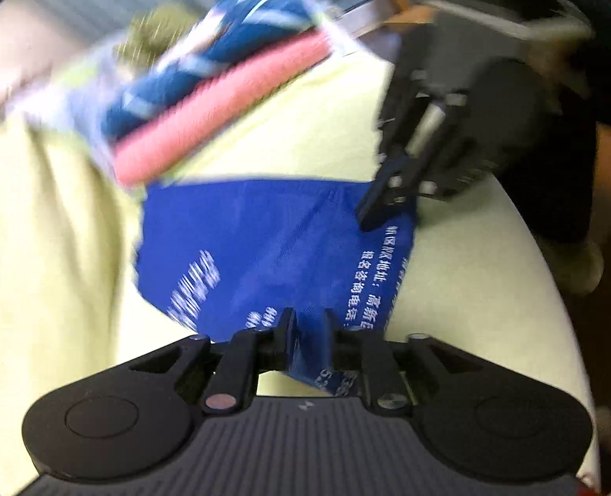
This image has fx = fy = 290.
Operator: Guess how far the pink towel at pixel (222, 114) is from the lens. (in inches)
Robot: Approximately 18.5 in
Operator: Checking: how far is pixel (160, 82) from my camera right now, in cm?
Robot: Approximately 44.6 cm
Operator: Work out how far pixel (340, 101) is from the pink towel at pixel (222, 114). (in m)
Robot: Approximately 0.228 m
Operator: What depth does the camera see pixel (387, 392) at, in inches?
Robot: Approximately 2.5 in
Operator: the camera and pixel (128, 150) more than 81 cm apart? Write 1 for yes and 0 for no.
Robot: 0
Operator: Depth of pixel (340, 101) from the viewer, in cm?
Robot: Approximately 35.9 cm
